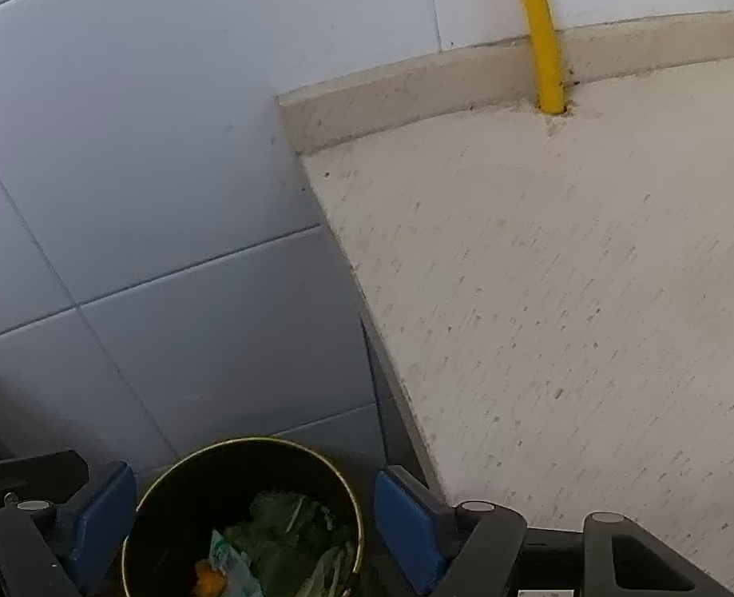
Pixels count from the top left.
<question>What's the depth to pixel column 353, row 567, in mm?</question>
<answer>420</answer>
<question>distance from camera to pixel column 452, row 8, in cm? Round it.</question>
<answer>37</answer>
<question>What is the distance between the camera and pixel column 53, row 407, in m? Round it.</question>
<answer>0.48</answer>
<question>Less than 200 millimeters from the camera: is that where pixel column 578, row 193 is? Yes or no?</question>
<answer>No.</answer>
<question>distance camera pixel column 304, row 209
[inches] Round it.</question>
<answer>17</answer>
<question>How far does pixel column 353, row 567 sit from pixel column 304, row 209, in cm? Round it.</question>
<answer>27</answer>
